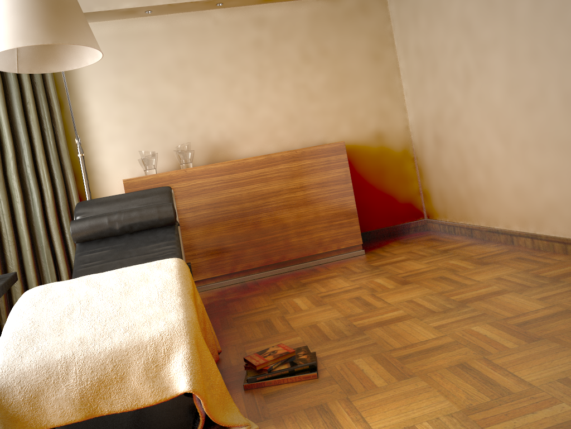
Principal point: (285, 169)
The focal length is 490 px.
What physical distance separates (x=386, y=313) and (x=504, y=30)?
1.88 m

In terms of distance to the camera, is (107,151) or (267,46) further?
(267,46)

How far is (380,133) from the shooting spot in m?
4.36

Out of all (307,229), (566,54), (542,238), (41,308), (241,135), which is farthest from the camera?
(241,135)

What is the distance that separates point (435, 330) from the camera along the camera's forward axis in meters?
2.07

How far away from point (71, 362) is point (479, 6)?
10.0 ft

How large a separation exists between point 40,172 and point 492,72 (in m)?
3.12

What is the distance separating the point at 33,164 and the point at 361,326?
97.3 inches

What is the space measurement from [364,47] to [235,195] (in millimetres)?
1803

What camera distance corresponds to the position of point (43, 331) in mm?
1547

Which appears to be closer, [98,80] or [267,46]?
[98,80]

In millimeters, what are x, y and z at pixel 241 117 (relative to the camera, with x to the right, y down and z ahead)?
(-369, -442, 4105)

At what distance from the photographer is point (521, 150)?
3071 millimetres

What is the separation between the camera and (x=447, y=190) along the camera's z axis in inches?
157

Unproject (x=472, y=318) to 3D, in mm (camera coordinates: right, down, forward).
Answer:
(809, 641, 2137)

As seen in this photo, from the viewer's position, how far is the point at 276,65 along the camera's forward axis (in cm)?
418

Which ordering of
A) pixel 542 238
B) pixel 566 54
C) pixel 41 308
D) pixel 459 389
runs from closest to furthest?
1. pixel 459 389
2. pixel 41 308
3. pixel 566 54
4. pixel 542 238

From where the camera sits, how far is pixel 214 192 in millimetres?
3604

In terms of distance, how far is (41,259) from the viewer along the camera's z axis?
3.36 metres

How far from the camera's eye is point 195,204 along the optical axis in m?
3.57

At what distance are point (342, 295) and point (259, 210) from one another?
1.07 metres

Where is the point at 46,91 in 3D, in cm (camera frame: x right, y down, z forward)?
(-174, -57, 358)

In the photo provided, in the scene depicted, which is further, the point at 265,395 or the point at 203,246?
the point at 203,246
